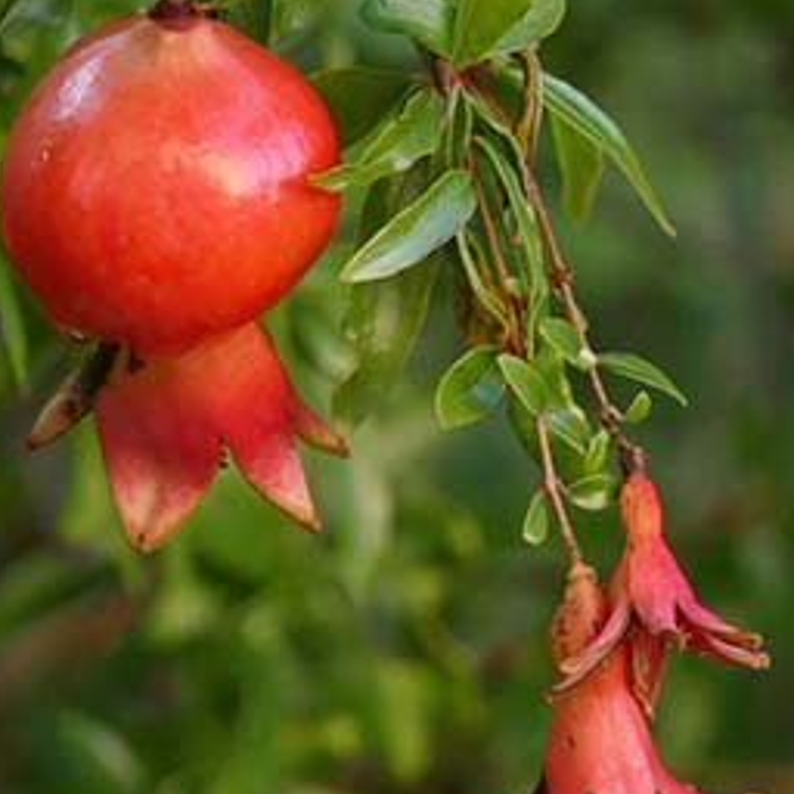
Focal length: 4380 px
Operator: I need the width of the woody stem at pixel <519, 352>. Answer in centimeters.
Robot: I'd estimate 0.2cm.
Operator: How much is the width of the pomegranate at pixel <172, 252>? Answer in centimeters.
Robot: roughly 4.6cm
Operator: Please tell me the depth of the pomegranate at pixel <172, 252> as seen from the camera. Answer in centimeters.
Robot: I'd estimate 63.5cm.
